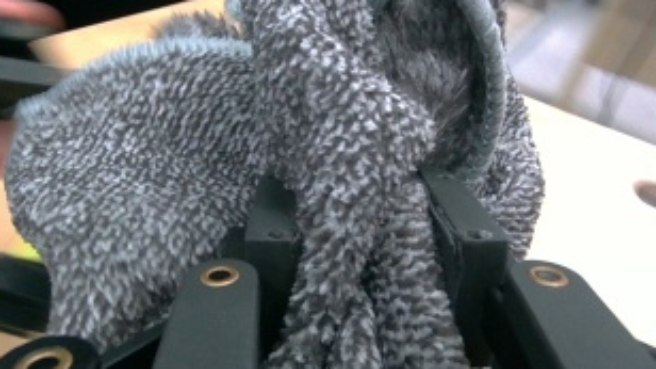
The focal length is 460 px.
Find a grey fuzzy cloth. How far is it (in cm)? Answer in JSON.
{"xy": [326, 120], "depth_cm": 8.2}
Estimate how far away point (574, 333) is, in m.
0.061
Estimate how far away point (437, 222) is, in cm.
8.4
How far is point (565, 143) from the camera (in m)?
0.424
